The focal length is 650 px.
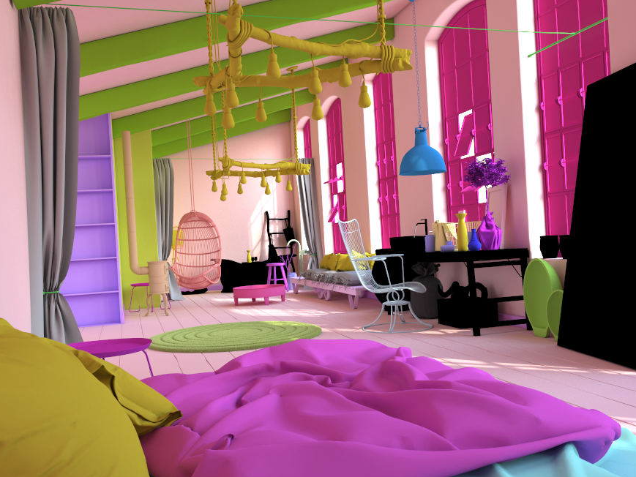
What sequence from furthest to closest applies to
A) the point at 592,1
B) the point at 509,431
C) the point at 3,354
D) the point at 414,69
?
the point at 414,69
the point at 592,1
the point at 509,431
the point at 3,354

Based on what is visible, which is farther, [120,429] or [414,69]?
[414,69]

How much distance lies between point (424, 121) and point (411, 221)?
142 cm

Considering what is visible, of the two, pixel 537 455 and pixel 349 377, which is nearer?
pixel 537 455

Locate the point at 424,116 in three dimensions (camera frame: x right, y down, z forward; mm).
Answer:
(1395, -1601, 8569)

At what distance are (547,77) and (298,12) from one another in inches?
103

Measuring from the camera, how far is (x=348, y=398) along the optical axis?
8.44ft

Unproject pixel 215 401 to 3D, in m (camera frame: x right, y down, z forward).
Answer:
(-0.39, 0.63, 2.48)

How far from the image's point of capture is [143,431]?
2.39 meters

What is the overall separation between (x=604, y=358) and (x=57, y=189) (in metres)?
4.12

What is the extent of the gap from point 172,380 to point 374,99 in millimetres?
8414

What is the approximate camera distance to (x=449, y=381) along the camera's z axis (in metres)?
2.39

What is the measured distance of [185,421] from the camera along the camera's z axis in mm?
2328

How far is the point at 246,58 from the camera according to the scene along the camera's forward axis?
8.72 meters

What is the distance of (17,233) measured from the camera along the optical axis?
3927 millimetres

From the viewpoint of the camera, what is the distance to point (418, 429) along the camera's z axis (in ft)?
6.90

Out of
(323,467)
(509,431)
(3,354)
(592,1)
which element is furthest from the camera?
(592,1)

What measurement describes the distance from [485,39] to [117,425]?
677 cm

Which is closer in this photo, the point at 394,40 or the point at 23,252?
the point at 23,252

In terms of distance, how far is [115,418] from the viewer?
182 centimetres

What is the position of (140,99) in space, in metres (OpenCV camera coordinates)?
(-2.27, -1.79, 8.32)

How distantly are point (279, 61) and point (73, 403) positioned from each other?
771 cm

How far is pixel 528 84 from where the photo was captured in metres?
6.52
